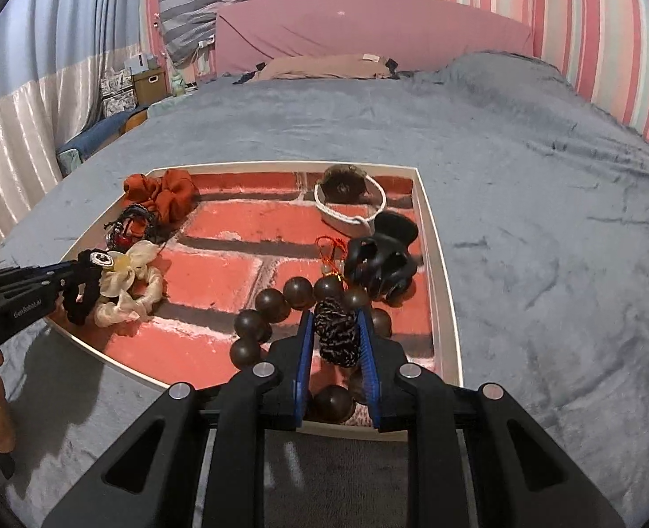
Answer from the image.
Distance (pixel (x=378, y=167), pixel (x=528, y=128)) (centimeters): 54.8
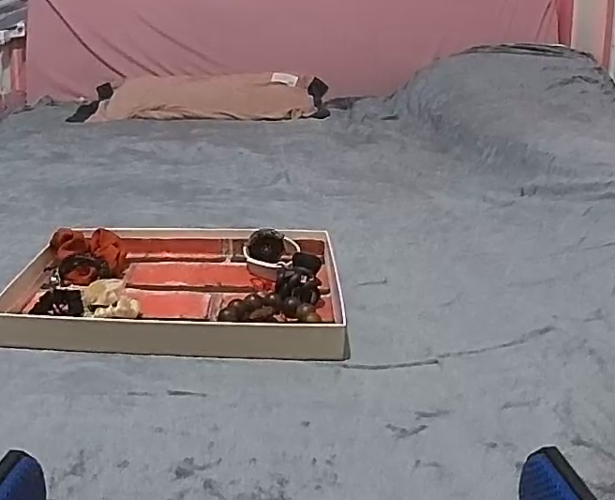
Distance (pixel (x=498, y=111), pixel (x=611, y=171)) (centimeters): 56.9
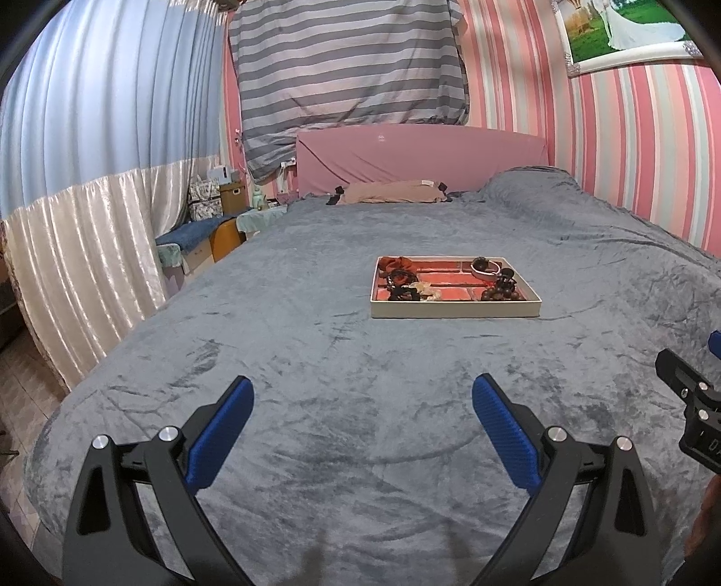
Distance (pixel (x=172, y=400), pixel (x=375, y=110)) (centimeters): 211.5
